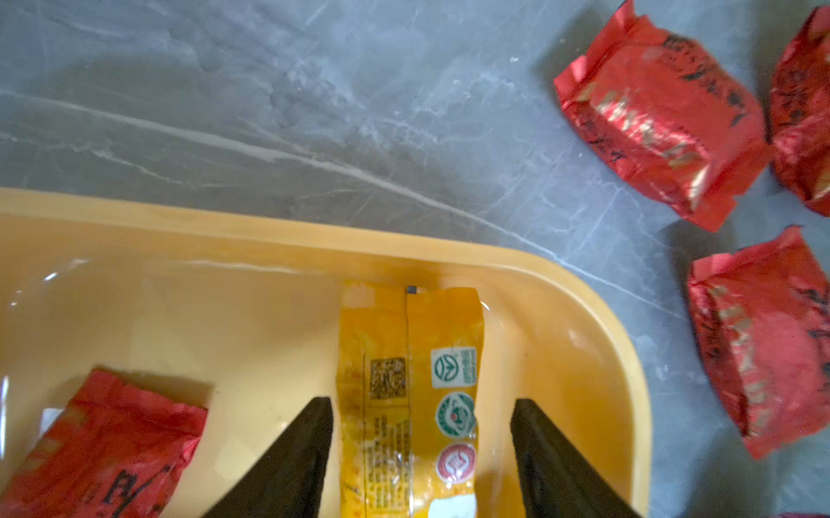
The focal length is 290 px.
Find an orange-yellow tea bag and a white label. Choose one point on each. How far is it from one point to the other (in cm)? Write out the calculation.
Orange-yellow tea bag: pixel (410, 337), depth ≈ 10.2 cm
White label: pixel (454, 364), depth ≈ 10.1 cm
Gap across the image ≈ 1.7 cm
Depth gap = 10.2 − 10.1 = 0.1 cm
Straight-line distance = √(gap across the image² + depth gap²) = √(1.7² + 0.1²) = 1.7 cm
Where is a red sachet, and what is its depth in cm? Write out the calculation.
Position in the image: (661, 112)
Edge pixels: (589, 47), (746, 189)
Apparent size = √((746 − 589)² + (189 − 47)²) = 212 px
Physical size ≈ 9.3 cm
Depth = focal length × physical size / apparent size = 290 × 9.3 / 212 = 12.7 cm
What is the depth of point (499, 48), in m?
0.148
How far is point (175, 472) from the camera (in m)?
0.115
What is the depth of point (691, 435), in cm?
16.0
